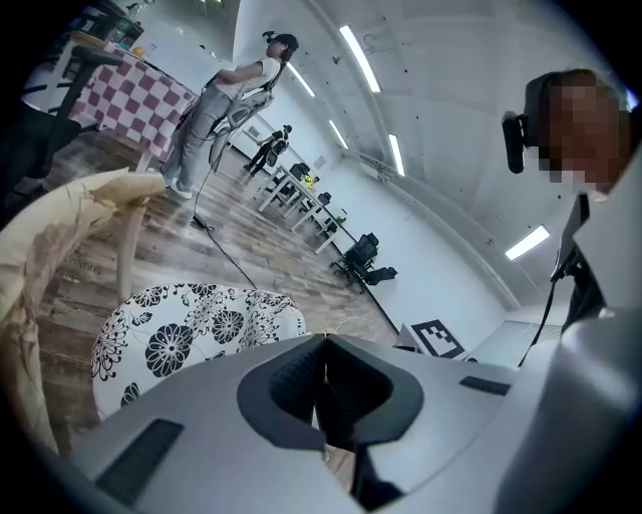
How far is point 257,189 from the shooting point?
298.2 cm

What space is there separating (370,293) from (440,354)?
13.225 feet

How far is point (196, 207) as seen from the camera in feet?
3.62

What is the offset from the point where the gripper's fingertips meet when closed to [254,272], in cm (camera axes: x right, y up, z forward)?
(-59.4, -5.7, 110.0)

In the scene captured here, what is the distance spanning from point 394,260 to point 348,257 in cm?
152.9

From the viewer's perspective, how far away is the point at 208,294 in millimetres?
312

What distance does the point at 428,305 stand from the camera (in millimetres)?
3146

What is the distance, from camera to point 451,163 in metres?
2.50

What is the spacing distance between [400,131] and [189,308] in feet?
15.83

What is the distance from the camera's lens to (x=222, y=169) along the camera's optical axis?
2.19 meters

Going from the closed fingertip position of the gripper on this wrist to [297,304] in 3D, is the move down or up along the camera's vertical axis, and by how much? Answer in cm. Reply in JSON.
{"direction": "down", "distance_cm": 36.6}

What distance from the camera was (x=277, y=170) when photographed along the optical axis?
231.3 centimetres

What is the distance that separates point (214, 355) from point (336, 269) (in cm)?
309.9

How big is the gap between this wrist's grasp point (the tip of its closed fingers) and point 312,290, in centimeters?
172.1

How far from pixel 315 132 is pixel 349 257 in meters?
5.01

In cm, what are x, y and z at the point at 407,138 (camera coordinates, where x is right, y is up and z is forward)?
(211.2, 307.2, 294.7)

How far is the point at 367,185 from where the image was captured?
512.8 centimetres

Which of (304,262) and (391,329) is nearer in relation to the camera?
(304,262)

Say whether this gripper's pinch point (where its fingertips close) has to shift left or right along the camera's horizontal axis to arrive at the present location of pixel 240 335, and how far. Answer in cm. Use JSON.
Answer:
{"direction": "left", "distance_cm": 20.7}

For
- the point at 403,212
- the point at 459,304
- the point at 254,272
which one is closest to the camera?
the point at 254,272

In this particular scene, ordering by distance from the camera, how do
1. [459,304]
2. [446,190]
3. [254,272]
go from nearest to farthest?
[254,272] < [459,304] < [446,190]

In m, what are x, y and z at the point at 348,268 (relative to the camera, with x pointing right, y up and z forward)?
(0.549, -0.203, 3.363)

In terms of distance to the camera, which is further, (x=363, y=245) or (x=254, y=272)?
(x=363, y=245)

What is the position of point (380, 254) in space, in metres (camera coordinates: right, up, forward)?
(1.614, 0.143, 4.181)

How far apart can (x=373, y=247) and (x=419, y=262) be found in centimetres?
147.4

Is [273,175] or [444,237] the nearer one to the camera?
[273,175]

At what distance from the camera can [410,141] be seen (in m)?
2.95
